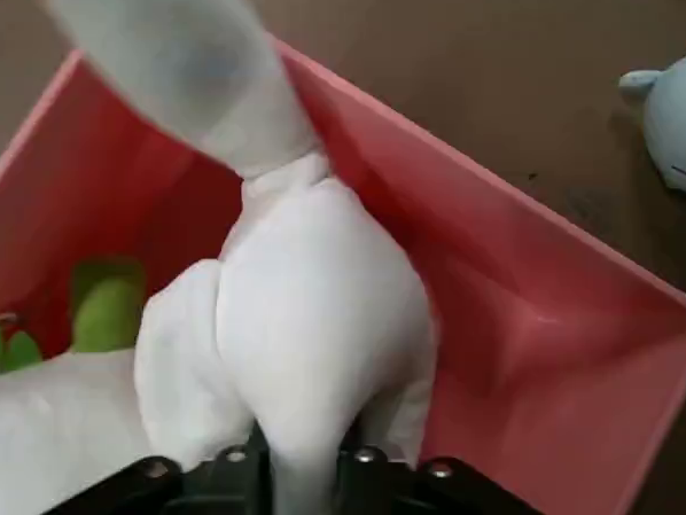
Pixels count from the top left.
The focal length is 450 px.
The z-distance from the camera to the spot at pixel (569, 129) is 10.5 inches.
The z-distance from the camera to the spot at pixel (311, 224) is 5.4 inches.
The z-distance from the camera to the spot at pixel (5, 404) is 5.4 inches.
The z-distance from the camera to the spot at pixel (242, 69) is 5.3 inches.
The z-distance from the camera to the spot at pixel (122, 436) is 5.3 inches.
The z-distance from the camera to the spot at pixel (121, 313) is 6.1 inches.
